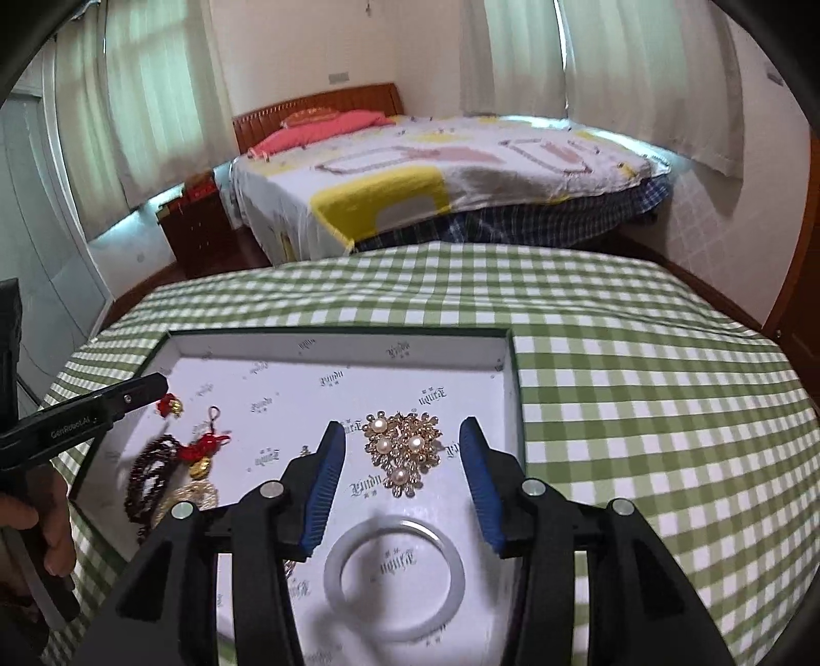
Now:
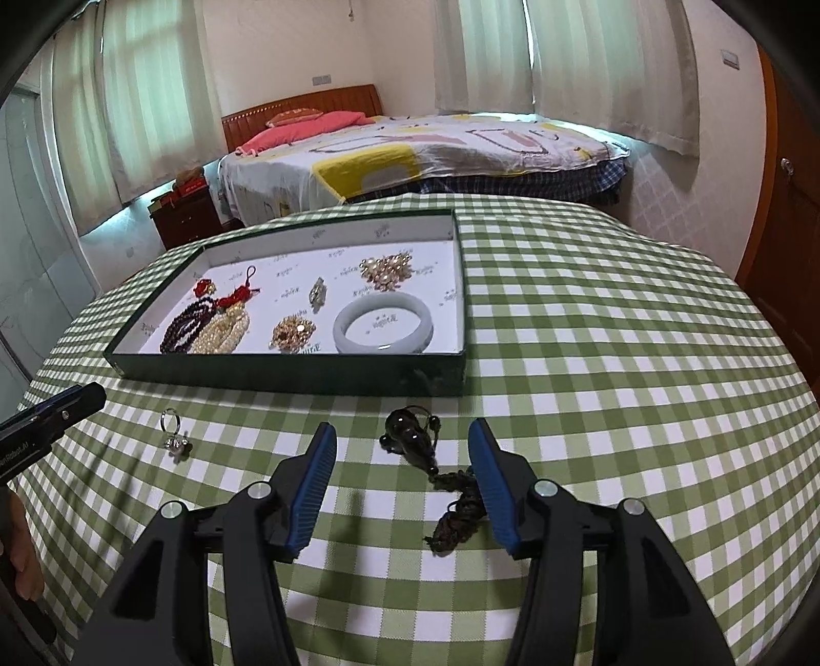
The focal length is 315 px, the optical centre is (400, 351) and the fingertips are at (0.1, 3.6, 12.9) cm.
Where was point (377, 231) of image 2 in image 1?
[391, 351]
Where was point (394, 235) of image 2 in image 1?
[417, 358]
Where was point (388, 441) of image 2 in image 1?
out of view
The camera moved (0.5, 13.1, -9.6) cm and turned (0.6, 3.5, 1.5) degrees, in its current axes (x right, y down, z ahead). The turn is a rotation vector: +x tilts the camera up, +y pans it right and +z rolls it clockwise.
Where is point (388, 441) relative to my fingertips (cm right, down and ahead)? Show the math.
In image 1: out of view, so can't triangulate
Depth by eye: about 15.8 cm
Right of the camera = (x - centre x) * depth / focal length = (388 - 400) * 15.8 / 315 = -0.6 cm
Down from the camera = (y - centre y) * depth / focal length = (441 - 351) * 15.8 / 315 = 4.5 cm
From the fingertips = (right, down, depth) - fingertips = (-0.6, 4.5, 15.8) - (0.1, 3.6, 12.9) = (-0.7, 0.9, 2.9) cm
Between the fingers? no
